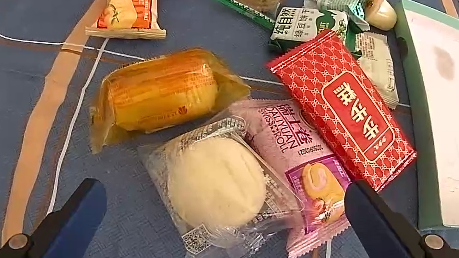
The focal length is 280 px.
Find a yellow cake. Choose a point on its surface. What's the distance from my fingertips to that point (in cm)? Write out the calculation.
Where the fingertips would meet: pixel (223, 174), depth ~ 13.1 cm
Yellow cake: pixel (161, 93), depth ~ 16.9 cm
Ahead = object depth - fingertip depth = 16.9 - 13.1 = 3.8 cm
Right of the fingertips ~ -3.8 cm
Down from the fingertips ~ -3.9 cm
Straight-line distance = sqrt(ahead**2 + right**2 + down**2) = sqrt(3.8**2 + (-3.8)**2 + (-3.9)**2) = 6.6 cm
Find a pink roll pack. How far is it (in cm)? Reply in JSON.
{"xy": [299, 153], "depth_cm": 16.0}
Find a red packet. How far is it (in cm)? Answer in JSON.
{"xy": [345, 107], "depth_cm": 17.0}
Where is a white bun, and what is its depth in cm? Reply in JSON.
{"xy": [216, 190], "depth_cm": 14.7}
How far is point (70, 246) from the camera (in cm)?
7.0
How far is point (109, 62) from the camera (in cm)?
23.0
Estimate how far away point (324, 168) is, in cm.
15.6
